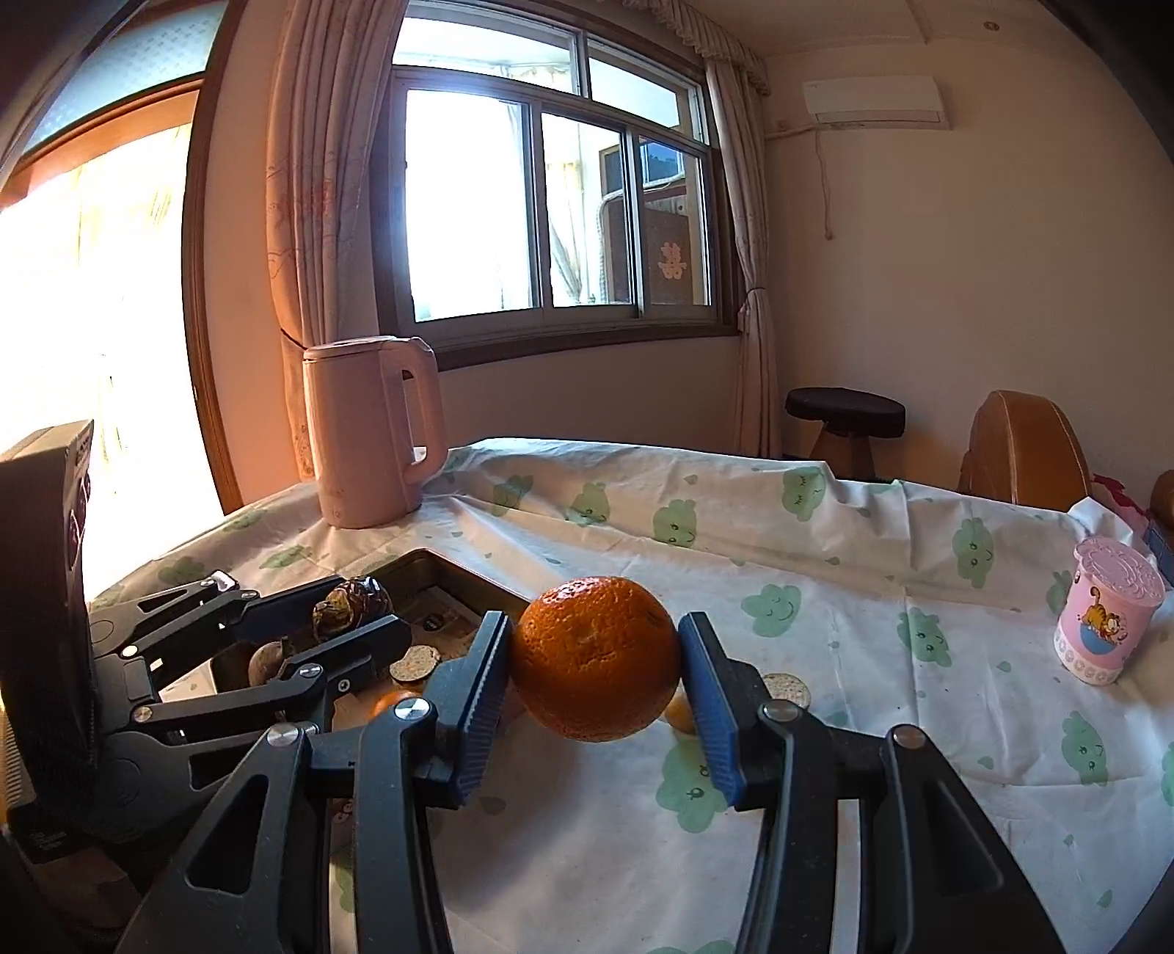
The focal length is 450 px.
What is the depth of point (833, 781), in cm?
5.3
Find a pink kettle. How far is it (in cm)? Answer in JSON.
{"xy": [365, 442], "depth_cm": 46.1}
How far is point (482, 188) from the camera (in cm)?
121.4
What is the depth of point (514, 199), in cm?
130.8
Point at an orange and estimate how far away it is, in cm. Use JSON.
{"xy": [593, 650], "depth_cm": 10.2}
